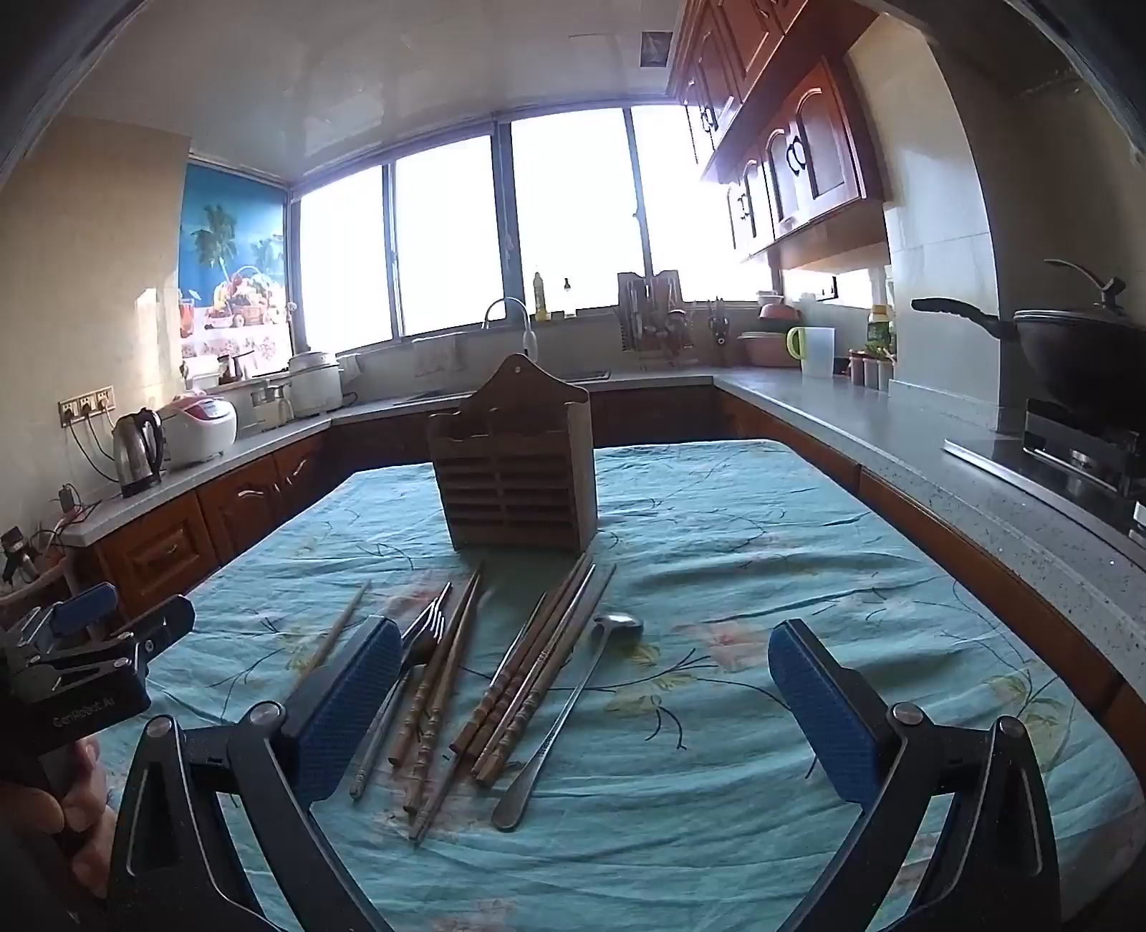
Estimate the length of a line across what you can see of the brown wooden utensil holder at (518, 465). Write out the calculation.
Physical size ≈ 19.1 cm
Edges: (505, 359), (518, 549)
Size in the image = √((518 − 505)² + (549 − 359)²) = 190 px
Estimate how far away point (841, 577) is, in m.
0.31
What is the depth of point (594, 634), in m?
0.29
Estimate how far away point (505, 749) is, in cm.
19.4
